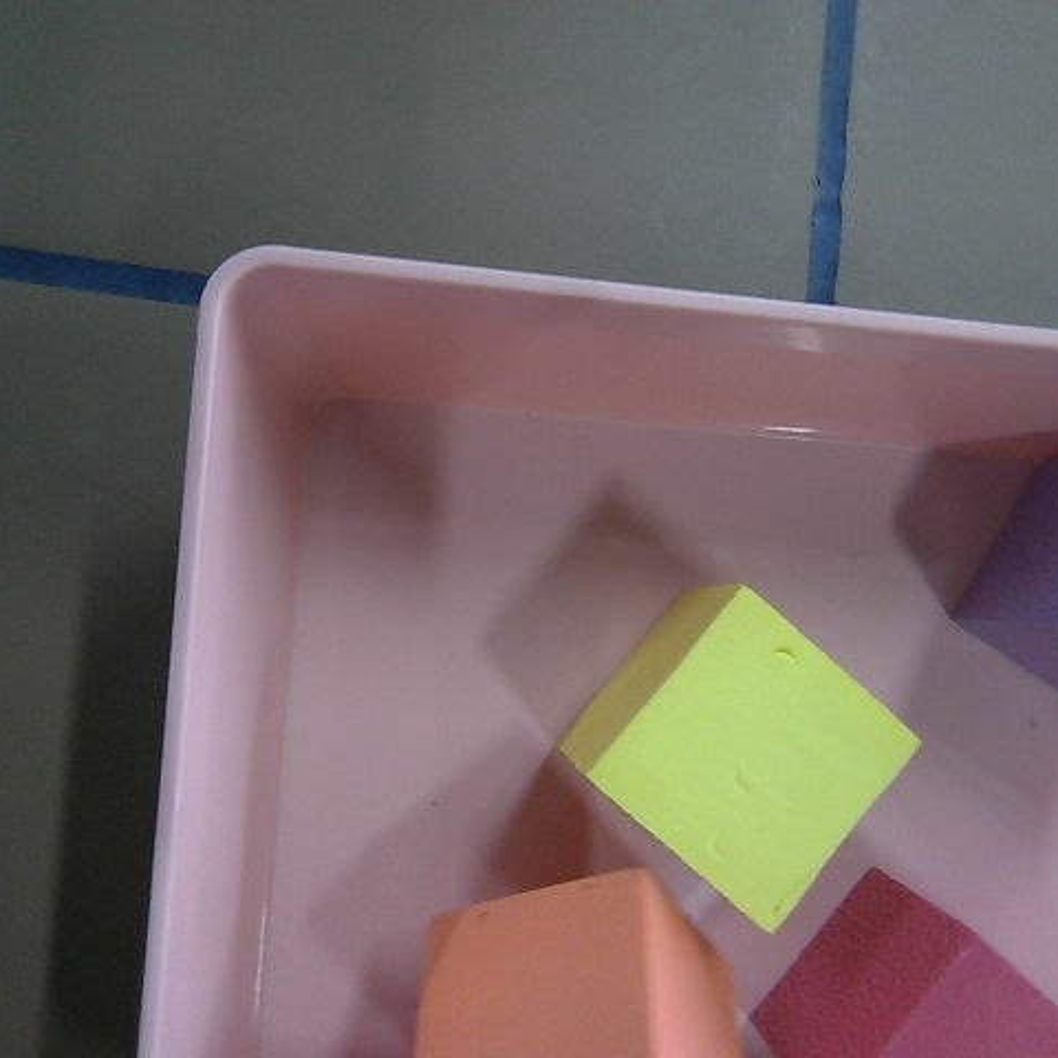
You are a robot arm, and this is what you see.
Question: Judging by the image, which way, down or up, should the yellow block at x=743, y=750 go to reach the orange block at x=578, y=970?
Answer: down

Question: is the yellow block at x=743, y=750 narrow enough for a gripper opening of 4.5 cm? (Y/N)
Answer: N

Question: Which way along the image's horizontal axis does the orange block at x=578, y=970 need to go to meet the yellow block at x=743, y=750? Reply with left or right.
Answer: right

